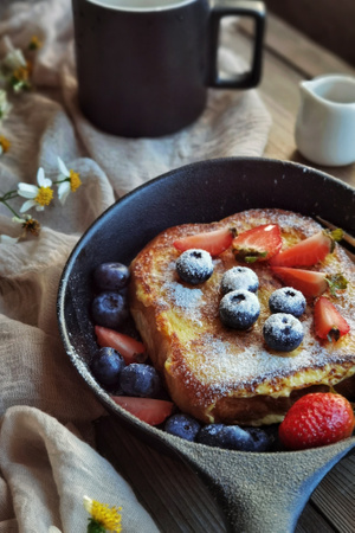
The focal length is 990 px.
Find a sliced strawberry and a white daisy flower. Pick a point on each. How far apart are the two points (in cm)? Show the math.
Sliced strawberry: pixel (310, 281), depth ≈ 40.3 cm
White daisy flower: pixel (66, 181), depth ≈ 47.0 cm
Offset across the image ≈ 11.6 cm
Depth offset = 47.0 - 40.3 = 6.7 cm
Distance = sqrt(offset across the image^2 + depth offset^2) = sqrt(11.6^2 + 6.7^2) = 13.4 cm
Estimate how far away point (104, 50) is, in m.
0.480
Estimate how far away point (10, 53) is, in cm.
56.2
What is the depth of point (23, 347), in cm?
40.0
